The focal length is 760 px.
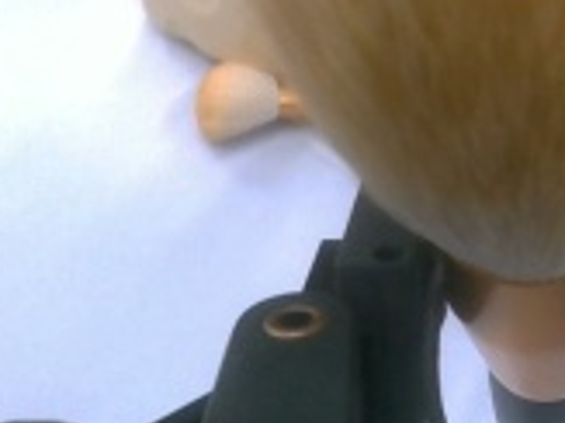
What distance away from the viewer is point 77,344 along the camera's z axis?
263 millimetres

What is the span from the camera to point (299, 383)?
66 mm

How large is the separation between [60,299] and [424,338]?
0.212 meters

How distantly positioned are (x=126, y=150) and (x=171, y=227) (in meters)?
0.040

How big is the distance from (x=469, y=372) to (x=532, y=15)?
22.4cm

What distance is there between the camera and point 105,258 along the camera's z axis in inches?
11.11

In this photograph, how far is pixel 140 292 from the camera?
0.274 meters

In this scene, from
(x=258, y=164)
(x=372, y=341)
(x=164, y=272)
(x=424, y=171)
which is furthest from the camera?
(x=258, y=164)

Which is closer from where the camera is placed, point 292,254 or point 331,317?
point 331,317

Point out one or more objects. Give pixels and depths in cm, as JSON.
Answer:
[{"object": "small sponge", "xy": [240, 102], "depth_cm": 30.2}]

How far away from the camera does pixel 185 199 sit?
0.297 metres

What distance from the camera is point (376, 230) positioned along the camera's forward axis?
0.083 metres

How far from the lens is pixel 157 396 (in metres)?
0.253

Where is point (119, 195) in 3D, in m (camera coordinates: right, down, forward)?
(-0.057, -0.006, 0.297)

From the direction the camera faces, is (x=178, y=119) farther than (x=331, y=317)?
Yes

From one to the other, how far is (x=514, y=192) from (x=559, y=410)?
0.221ft

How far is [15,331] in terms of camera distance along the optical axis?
0.266 meters

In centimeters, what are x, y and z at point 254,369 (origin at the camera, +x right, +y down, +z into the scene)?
(-0.2, 1.4, 6.9)
